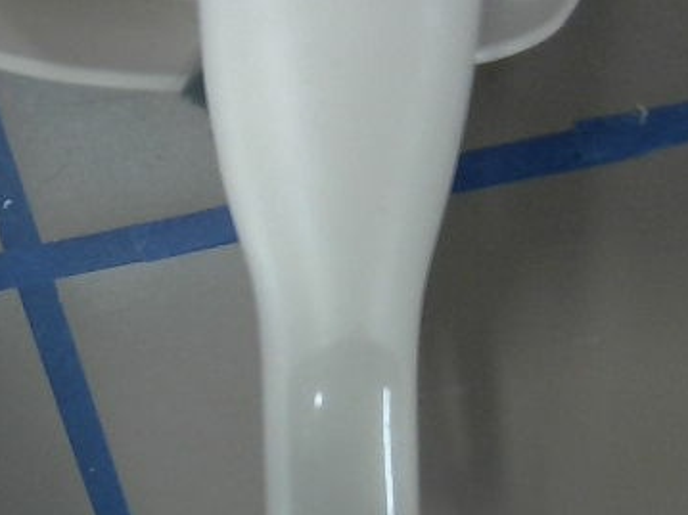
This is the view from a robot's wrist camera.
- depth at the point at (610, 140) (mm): 218
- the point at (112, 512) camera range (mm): 247
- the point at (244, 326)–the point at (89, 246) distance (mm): 44
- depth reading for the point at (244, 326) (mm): 229
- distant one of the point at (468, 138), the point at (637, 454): point at (637, 454)
